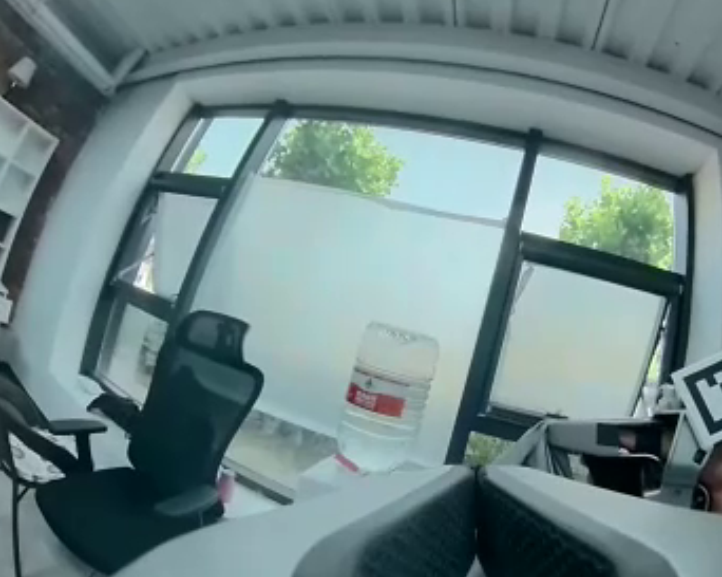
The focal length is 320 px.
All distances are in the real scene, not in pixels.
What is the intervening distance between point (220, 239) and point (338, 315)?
1019 millimetres

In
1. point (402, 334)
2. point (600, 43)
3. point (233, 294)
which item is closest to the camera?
point (402, 334)

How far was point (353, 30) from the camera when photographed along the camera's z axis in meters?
1.72

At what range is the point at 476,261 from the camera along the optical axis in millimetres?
1569

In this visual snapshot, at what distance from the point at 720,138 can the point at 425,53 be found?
68.58 inches

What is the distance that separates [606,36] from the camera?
3.605 feet

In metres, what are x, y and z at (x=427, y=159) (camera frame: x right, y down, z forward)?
(0.364, -0.782, 1.852)

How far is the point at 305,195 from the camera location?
2.06 m

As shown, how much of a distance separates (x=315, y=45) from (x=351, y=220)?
1.13 metres

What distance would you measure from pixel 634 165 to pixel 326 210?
1.89 m

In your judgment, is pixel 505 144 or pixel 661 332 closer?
pixel 661 332

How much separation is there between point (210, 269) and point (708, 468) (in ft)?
7.85

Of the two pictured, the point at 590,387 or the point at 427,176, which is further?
the point at 427,176

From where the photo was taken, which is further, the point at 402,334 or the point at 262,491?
the point at 262,491

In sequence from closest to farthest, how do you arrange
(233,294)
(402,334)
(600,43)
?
1. (402,334)
2. (600,43)
3. (233,294)

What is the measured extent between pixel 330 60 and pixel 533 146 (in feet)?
4.44

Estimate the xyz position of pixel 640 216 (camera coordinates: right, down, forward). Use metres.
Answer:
(1.530, -0.454, 1.329)

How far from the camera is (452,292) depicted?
5.151 ft

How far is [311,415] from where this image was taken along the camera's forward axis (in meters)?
1.70

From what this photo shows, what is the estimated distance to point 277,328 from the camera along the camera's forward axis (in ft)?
6.17

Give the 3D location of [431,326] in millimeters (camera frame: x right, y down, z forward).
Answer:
(343, 189, 1565)

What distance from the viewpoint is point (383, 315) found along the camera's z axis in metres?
1.67

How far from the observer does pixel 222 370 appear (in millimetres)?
1278
